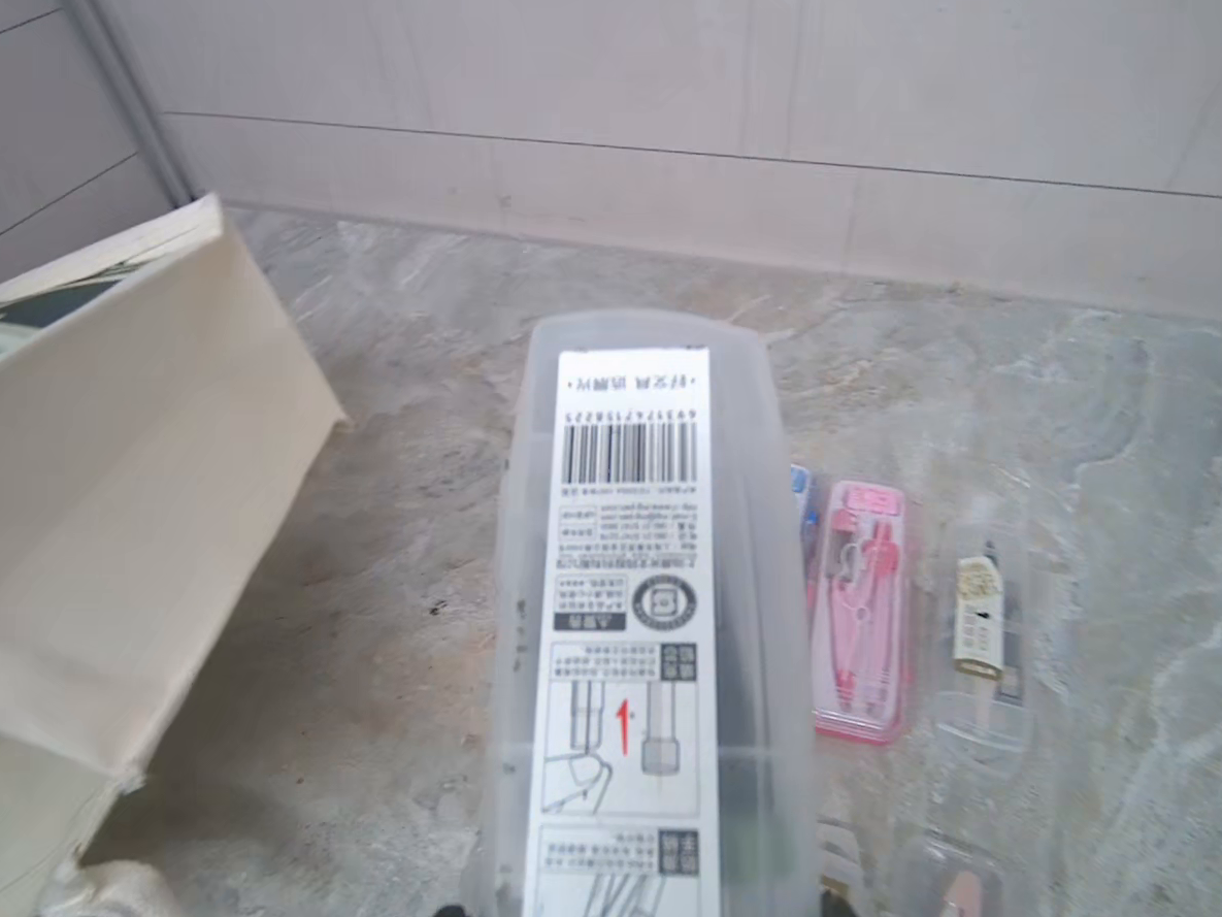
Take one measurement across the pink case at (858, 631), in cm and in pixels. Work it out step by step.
Physical span ≈ 14.2 cm
Opposite edges: (857, 480), (860, 739)
Apparent span = √((860 − 857)² + (739 − 480)²) = 259 px
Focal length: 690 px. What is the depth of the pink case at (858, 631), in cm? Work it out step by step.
Distance = focal length × physical span ÷ apparent span = 690 × 14.2 ÷ 259 = 37.8 cm
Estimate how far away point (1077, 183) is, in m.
0.489
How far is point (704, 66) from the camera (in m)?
0.517
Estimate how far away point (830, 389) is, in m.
0.480
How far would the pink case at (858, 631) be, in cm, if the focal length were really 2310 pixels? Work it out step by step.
Distance = focal length × physical span ÷ apparent span = 2310 × 14.2 ÷ 259 = 126.6 cm
